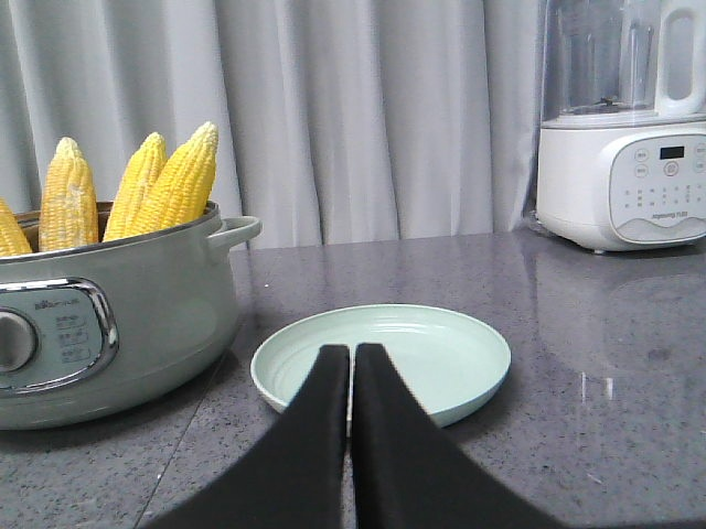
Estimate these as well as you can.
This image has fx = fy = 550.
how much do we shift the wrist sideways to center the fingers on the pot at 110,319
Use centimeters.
left: 16.3 centimeters
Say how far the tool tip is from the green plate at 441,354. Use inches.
13.8 inches
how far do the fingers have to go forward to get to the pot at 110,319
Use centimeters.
23.2 centimeters
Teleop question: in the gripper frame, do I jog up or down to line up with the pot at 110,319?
down
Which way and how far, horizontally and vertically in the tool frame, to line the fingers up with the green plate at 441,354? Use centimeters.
right: 7.6 centimeters and down: 17.7 centimeters
